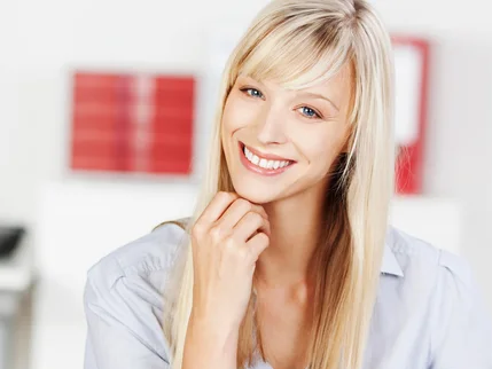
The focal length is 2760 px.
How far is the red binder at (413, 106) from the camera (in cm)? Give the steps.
Edges: (410, 37), (415, 194)
Real span ≈ 33.5 cm
Span in the image = √((415 − 410)² + (194 − 37)²) = 157 px
Distance = focal length × real span ÷ span in the image = 2760 × 33.5 ÷ 157 = 588.9 cm
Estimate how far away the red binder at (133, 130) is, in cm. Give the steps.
Edges: (70, 124), (195, 123)
Real span ≈ 25.7 cm
Span in the image = √((195 − 70)² + (124 − 123)²) = 125 px
Distance = focal length × real span ÷ span in the image = 2760 × 25.7 ÷ 125 = 567.5 cm
